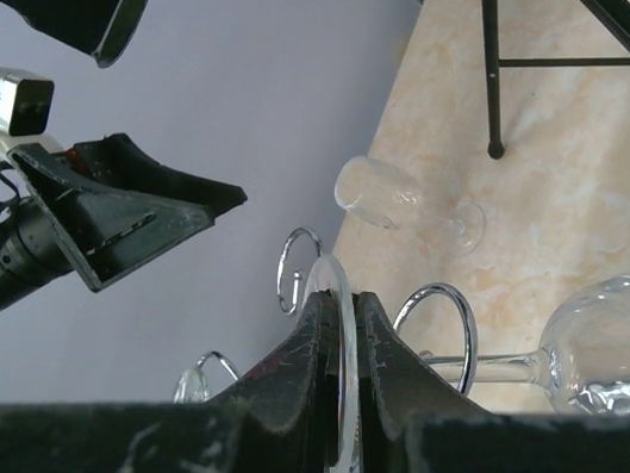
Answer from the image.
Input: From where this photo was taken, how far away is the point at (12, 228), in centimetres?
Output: Close to 37.8 cm.
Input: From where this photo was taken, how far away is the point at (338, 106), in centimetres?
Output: Close to 88.0 cm.
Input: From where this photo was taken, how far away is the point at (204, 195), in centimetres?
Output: Close to 43.0 cm.
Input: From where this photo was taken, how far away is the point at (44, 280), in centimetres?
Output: Close to 39.4 cm.
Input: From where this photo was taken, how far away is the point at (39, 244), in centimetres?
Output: Close to 37.3 cm.
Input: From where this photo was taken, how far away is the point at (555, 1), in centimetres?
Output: Close to 60.6 cm.
